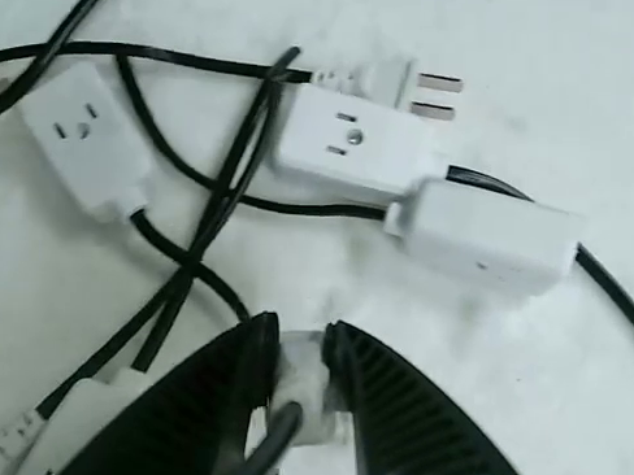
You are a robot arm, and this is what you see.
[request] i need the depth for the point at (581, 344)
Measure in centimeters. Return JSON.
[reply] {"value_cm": 18.9}
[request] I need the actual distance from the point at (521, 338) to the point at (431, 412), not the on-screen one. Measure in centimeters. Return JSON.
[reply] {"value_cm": 10.0}
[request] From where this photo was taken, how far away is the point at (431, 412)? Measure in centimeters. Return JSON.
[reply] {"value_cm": 10.2}
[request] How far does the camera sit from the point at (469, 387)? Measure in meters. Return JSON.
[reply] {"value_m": 0.186}
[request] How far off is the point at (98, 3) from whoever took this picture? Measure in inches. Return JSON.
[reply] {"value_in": 9.2}
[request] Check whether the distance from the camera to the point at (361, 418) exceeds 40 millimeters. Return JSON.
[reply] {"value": true}
